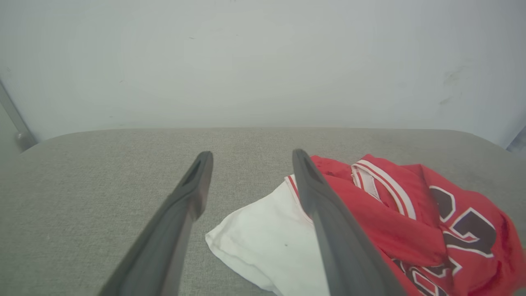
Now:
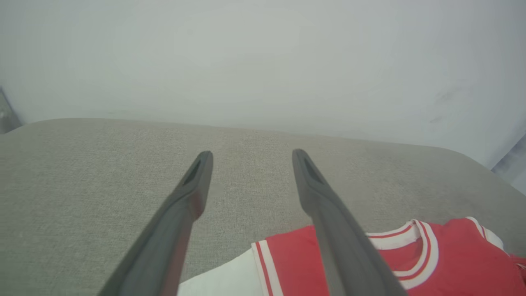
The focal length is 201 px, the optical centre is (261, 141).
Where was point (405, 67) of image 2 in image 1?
[405, 52]
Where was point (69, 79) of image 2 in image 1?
[80, 96]
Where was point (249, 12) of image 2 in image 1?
[244, 15]
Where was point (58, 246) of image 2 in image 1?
[83, 244]
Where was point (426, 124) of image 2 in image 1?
[432, 108]
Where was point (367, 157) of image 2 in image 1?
[373, 143]
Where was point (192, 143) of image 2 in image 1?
[200, 144]
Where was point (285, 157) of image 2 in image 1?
[291, 149]
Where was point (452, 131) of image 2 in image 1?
[460, 113]
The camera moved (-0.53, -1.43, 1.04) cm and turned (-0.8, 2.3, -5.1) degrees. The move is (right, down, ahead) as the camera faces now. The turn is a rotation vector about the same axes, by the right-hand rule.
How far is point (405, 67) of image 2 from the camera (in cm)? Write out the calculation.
In image 1: (405, 52)
Lens distortion: small
Without the rotation = (405, 52) rotated by (0.8, -2.3, 5.1) degrees = (401, 64)
Disparity in x = 401 - 405 = -4 px, too small to triangulate
Depth by eye ≈ 59.5 cm
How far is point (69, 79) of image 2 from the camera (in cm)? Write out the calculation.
In image 1: (80, 96)
Lens distortion: too large to triangulate
Depth by eye ≈ 53.5 cm
